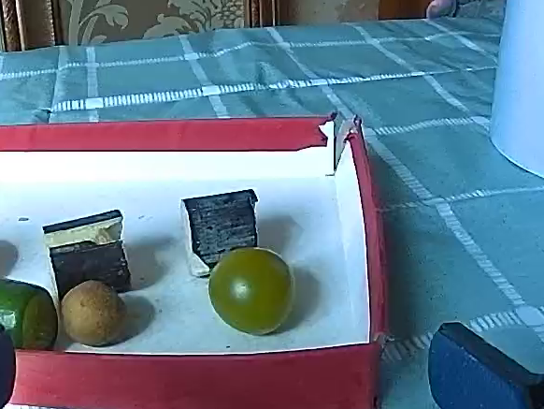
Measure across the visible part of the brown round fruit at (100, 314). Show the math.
Physical span ≈ 2.5 cm
Endpoints: (61, 314), (124, 314)
Span in pixels = 124 - 61 = 63 px
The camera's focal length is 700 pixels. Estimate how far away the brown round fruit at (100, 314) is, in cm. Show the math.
Distance from the camera = focal length * physical span / span in pixels = 700 * 2.5 / 63 = 27.8 cm
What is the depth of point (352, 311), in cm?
28.5
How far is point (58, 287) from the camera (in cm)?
28.6
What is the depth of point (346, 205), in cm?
35.6
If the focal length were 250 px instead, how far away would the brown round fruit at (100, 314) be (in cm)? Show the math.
Distance from the camera = focal length * physical span / span in pixels = 250 * 2.5 / 63 = 9.9 cm
